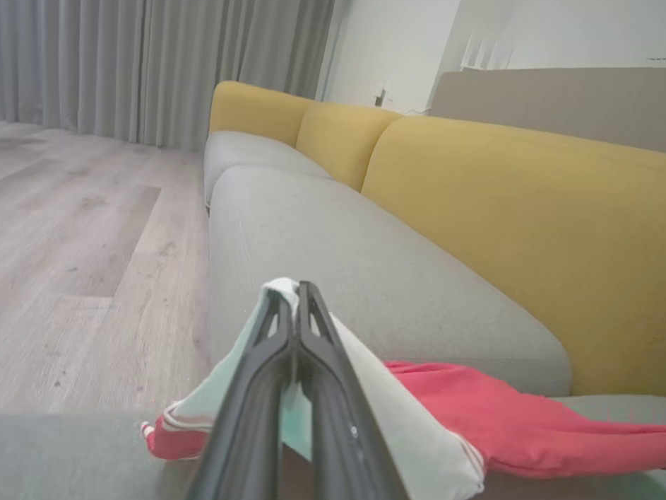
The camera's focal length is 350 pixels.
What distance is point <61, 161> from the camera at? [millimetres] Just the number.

1917

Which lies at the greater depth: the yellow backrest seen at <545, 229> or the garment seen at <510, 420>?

yellow backrest

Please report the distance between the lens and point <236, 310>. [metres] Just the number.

0.508

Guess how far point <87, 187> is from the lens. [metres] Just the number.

1.641

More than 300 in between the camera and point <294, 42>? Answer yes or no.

No.

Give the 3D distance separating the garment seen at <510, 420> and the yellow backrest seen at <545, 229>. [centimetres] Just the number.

54.6

